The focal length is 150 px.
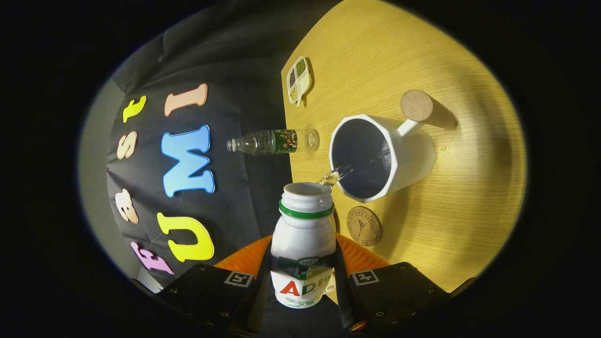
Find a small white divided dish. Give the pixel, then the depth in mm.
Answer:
(299, 80), 414 mm

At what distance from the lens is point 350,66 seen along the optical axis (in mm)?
238

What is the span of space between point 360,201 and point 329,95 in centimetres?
32.1

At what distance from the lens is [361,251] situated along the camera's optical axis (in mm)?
101

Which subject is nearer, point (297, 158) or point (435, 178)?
point (435, 178)

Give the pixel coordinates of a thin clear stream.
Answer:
[335,175]

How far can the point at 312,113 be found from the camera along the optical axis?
41.4 centimetres

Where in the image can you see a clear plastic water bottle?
(273,142)

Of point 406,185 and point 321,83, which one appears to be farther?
point 321,83

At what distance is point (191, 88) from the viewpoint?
524 millimetres

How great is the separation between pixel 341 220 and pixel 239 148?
286 mm

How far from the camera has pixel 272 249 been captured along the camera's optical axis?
108mm

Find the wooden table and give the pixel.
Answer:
[469,197]

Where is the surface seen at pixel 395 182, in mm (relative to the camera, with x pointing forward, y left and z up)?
(107, -71, -7)

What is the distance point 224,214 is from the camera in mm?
570

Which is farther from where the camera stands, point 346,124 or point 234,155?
point 234,155

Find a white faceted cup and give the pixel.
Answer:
(381, 155)

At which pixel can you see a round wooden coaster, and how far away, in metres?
[364, 226], 0.258 metres

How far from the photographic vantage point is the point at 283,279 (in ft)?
0.33

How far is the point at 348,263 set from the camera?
87 millimetres

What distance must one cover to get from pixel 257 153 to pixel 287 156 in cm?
34.0

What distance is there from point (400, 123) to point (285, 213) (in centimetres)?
14.1

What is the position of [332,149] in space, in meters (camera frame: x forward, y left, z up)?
(0.158, -0.029, 0.030)
